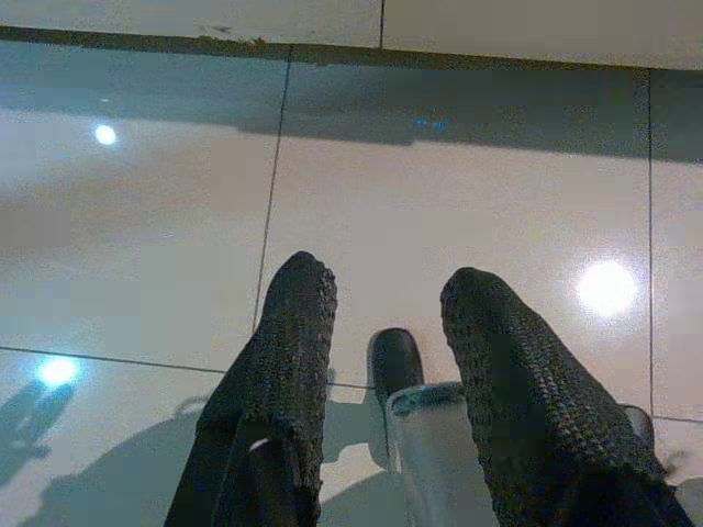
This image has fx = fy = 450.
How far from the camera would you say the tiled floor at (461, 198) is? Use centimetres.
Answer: 65.4 centimetres.
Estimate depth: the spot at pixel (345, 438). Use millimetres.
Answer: 619 millimetres.
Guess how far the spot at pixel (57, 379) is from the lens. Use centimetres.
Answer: 63.8 centimetres.
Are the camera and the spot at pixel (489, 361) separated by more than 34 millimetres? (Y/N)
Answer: Y.
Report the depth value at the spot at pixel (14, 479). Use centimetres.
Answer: 62.3 centimetres.
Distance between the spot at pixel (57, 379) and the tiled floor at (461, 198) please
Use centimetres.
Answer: 64.9 centimetres.
